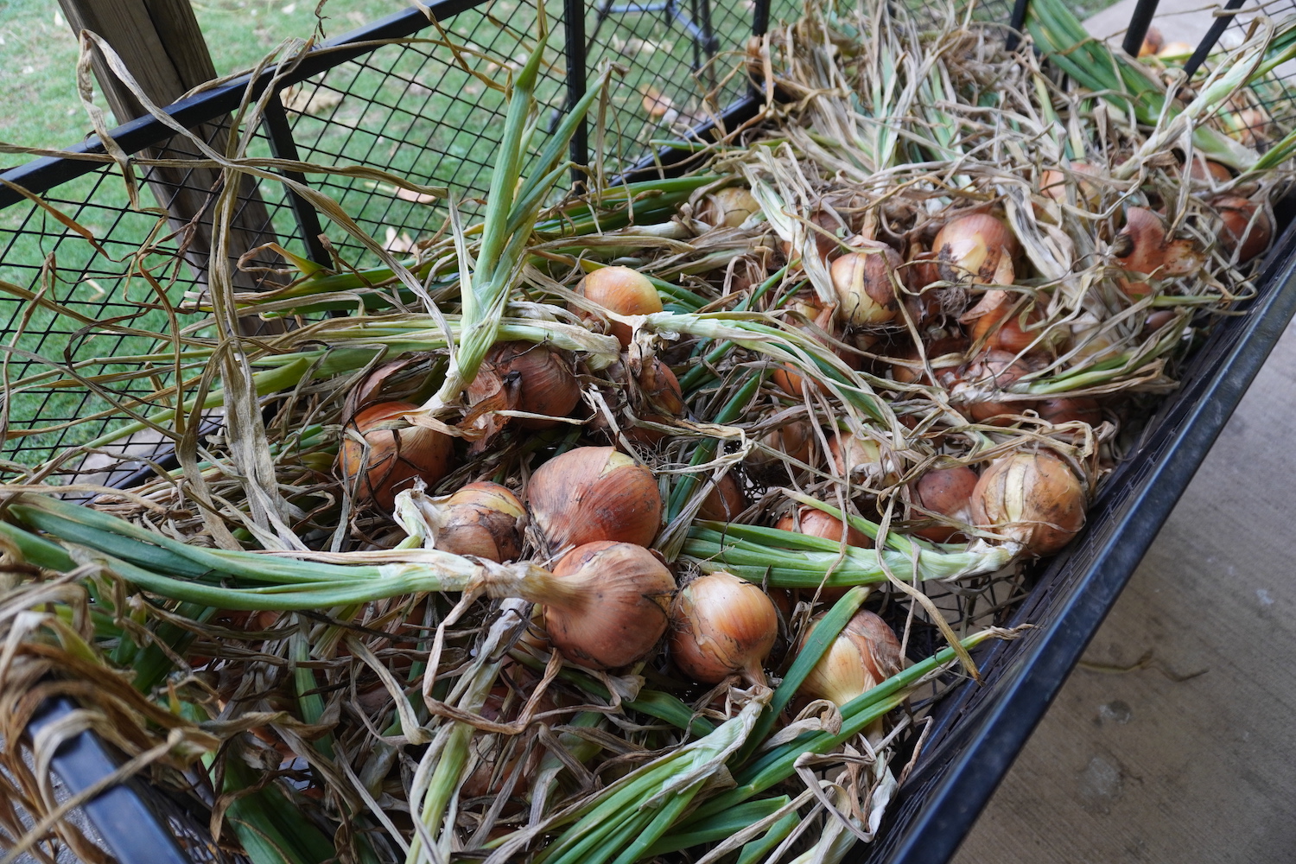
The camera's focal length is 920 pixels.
- What distance is the onion at 594,498 from the camera at?
- 21.0 inches
- What distance is the surface at 191,64 from the camera at?
- 28.2 inches
- What distance is the black metal post at 295,200 from the camera at?
- 27.3 inches
- What distance is the surface at 477,304 from the camera at?
- 23.2 inches
- What distance is the surface at 694,643 from the camera at?
- 21.2 inches
- What distance is the surface at 907,560 from the camera at?
- 24.1 inches
- How far is the onion at 594,498 to the surface at 694,643?
- 4.0 inches
